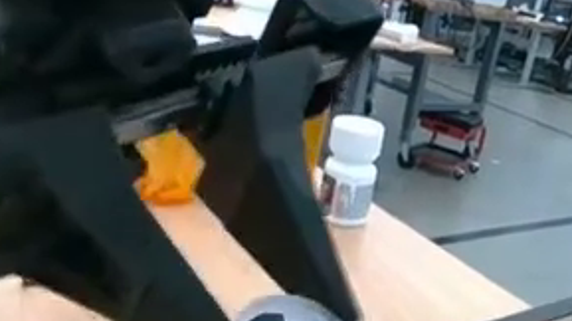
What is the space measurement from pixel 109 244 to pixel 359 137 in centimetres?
27.4

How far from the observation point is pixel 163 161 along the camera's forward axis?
409mm

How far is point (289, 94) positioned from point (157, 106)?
38mm

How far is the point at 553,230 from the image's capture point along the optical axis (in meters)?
3.117

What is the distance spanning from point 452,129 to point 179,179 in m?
3.380

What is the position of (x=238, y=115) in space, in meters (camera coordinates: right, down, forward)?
(-0.013, -0.013, 0.194)

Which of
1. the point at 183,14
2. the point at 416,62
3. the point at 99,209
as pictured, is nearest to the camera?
the point at 99,209

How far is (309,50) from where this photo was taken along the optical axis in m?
0.204

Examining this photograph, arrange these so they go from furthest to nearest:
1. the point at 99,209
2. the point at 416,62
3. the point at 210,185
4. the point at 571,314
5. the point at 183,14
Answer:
the point at 416,62 > the point at 571,314 > the point at 210,185 > the point at 183,14 > the point at 99,209

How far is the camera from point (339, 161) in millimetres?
415

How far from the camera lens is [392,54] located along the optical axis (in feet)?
10.447

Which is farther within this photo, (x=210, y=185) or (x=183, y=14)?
(x=210, y=185)

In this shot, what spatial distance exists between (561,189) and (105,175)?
12.616ft

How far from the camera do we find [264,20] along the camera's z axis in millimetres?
499

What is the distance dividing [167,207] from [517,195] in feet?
10.961

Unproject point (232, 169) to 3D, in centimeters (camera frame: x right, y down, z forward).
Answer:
(-1.6, 0.3, 20.0)

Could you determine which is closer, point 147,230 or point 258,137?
point 147,230

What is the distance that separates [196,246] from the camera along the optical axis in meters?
0.366

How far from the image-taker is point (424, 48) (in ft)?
10.006

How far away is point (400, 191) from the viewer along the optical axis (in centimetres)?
326.8

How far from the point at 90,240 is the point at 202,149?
2.64 inches

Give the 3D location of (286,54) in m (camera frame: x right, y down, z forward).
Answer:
(0.001, -0.031, 0.198)

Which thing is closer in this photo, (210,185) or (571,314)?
(210,185)
